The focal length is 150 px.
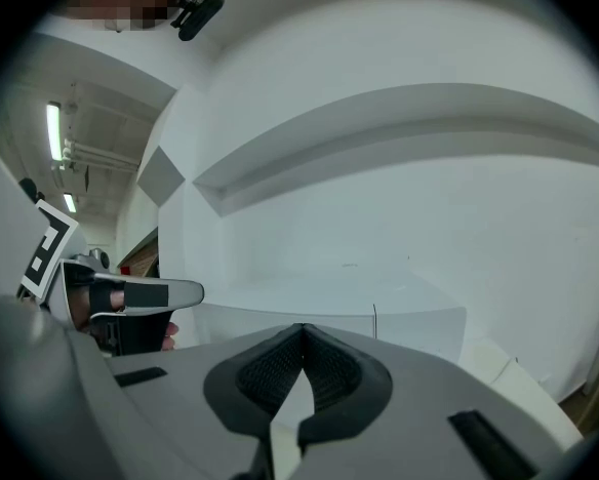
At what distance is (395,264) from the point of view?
15.64 inches

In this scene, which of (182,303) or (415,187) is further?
(415,187)

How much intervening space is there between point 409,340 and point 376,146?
1.768 ft

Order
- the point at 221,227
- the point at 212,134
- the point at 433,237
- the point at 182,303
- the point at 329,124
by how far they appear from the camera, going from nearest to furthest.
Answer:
the point at 182,303 < the point at 433,237 < the point at 329,124 < the point at 212,134 < the point at 221,227

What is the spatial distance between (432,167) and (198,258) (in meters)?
0.927

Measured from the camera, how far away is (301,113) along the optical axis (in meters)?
0.376

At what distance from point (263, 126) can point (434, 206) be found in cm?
57.7

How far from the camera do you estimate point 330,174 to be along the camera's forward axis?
50.0cm

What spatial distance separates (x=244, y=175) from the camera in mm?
669

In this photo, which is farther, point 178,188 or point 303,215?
point 178,188

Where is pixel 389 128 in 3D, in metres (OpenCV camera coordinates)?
(0.298, -0.381, 0.414)

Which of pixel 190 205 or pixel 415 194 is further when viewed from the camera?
pixel 190 205

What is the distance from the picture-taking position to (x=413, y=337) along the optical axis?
4.57 inches

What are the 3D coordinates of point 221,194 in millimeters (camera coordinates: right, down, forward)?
(-409, -239, 750)

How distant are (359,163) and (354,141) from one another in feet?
0.301

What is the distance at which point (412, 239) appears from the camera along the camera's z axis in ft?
1.245

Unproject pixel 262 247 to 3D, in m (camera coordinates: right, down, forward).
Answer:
(-0.150, 0.030, 0.609)

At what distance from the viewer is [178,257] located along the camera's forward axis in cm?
57.4

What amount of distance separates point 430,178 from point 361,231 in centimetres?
27.0

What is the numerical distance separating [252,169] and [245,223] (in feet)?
0.771

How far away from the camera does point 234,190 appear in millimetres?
706

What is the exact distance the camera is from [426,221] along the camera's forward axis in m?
0.364

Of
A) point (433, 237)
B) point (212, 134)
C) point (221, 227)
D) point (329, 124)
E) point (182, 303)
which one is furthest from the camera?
point (221, 227)
